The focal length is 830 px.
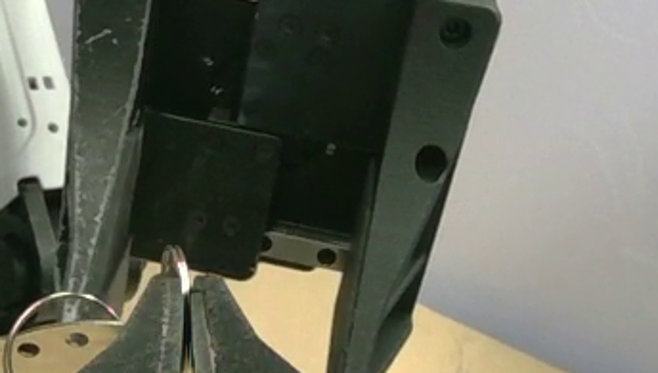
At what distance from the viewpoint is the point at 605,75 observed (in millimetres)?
697

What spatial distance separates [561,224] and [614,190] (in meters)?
0.05

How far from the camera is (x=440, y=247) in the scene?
790mm

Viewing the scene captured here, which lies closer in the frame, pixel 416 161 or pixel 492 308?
pixel 416 161

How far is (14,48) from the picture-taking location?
468 millimetres

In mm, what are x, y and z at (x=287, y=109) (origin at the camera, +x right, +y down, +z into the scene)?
(-12, -21, 231)

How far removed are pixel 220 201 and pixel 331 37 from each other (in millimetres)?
57

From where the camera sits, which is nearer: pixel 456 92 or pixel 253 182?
pixel 456 92

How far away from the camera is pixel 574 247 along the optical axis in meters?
0.78

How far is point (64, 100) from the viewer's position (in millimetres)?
476

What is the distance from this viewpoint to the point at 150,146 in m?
0.23

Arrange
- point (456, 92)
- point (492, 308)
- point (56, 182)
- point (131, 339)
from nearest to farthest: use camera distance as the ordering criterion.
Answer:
1. point (131, 339)
2. point (456, 92)
3. point (56, 182)
4. point (492, 308)

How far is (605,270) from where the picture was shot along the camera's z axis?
2.581 ft

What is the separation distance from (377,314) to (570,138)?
56.5cm

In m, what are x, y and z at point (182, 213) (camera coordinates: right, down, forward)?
(-0.043, 0.008, 0.237)

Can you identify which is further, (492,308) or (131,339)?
(492,308)

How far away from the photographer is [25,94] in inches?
18.17

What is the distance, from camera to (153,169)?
0.23 metres

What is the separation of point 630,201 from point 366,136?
0.57 m

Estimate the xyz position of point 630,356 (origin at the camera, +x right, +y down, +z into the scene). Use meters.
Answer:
(0.272, 0.154, 0.829)

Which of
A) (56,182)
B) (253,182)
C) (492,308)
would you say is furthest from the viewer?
(492,308)

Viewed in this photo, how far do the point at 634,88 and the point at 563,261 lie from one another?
171 mm

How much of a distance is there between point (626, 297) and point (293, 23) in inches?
25.74
